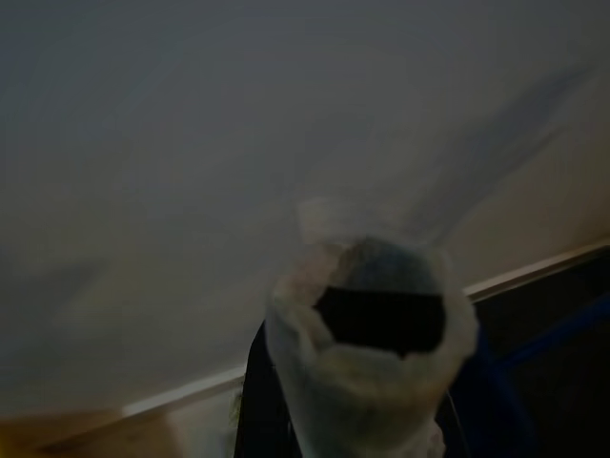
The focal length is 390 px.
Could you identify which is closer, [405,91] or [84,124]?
[84,124]

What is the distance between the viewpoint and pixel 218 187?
9.55 inches

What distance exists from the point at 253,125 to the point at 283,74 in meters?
0.033

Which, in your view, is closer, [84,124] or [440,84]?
[84,124]

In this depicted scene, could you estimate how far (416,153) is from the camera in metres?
0.297

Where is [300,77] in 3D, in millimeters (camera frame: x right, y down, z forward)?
(-4, -79, 205)

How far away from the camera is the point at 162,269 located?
11.21 inches

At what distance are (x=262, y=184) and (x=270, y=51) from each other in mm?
90

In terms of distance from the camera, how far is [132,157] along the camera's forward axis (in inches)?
7.98

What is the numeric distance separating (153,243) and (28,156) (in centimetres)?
9.5

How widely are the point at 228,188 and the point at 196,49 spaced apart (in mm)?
92

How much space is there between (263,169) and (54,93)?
0.116 m

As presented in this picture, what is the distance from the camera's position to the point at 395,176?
0.309 metres

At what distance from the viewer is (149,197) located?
0.227 meters

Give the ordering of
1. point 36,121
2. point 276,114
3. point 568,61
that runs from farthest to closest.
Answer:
1. point 568,61
2. point 276,114
3. point 36,121

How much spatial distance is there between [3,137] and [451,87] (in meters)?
0.249

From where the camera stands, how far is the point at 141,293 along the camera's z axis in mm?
298

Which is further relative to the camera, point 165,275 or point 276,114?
point 165,275

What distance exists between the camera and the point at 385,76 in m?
0.227

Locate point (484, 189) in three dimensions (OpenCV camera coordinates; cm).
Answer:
(17.6, -3.8, 38.7)

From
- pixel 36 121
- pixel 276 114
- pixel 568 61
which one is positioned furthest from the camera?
pixel 568 61

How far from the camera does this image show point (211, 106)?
0.197 m

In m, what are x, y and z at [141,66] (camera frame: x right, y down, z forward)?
(-0.073, -0.070, 0.169)
